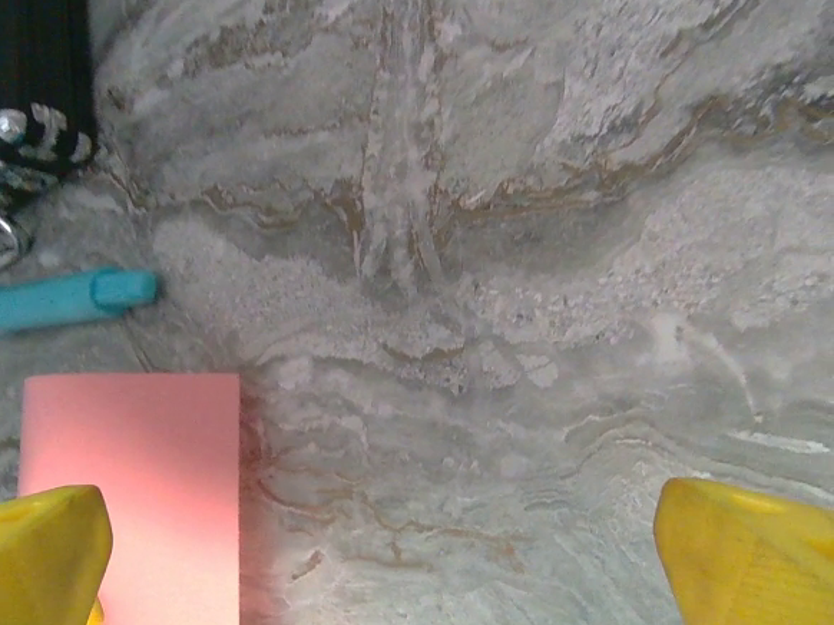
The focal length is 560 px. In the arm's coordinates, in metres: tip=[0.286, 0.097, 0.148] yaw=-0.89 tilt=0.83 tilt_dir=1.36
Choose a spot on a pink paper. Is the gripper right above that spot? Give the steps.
Pink paper: pixel (109, 430)
Spot straight below the gripper: (595, 443)
Gap right in the image ≈ -0.195 m
Gap up in the image ≈ 0.006 m
Image right, in the arm's axes = (cos(yaw), sin(yaw)) = (cos(-0.89), sin(-0.89)) = (0.629, -0.777)
Image up, in the arm's axes = (-sin(yaw), cos(yaw)) = (0.777, 0.629)
Move = gap right × image right + gap up × image up = -0.195 × (0.629, -0.777) + 0.006 × (0.777, 0.629) = (-0.118, 0.155) m
Target = tip + move = (0.286, 0.097) + (-0.118, 0.155) = (0.168, 0.252) m
Distance to move = √((-0.118)² + 0.155²) = 0.195 m
Lined up (within 0.02 m)? 0.195 ≥ 0.02, so no
